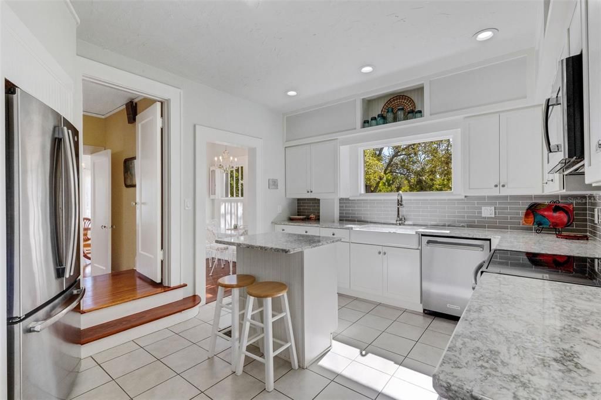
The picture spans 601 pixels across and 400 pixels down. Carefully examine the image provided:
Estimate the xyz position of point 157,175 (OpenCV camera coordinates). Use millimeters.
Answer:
(-1564, -267, 3213)

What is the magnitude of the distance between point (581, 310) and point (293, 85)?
10.9 ft

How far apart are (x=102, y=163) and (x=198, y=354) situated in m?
3.52

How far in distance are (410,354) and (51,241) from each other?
252 cm

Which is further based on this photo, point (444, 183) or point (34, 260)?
point (444, 183)

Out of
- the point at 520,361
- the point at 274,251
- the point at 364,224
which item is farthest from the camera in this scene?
the point at 364,224

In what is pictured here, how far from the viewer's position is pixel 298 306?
7.22 feet

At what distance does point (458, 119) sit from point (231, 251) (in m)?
3.98

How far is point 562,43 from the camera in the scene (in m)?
1.51

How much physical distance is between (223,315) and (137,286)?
3.30ft

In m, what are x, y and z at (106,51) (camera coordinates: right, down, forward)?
(-1.80, -1.37, 2.72)

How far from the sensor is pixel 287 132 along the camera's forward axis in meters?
4.64

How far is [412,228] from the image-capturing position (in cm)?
346

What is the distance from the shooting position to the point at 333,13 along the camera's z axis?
2197 mm

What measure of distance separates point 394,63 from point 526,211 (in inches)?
75.1

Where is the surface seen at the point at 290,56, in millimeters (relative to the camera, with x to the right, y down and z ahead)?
(-93, -1387, 2826)

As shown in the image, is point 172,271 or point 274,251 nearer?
point 274,251

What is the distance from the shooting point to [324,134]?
13.8 ft

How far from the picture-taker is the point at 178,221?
325cm

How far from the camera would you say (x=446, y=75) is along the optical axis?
10.3ft

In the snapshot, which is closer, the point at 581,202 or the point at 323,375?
the point at 323,375

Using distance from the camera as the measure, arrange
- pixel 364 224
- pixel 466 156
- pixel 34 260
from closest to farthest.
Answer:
pixel 34 260, pixel 466 156, pixel 364 224

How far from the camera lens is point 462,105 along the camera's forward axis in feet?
10.1
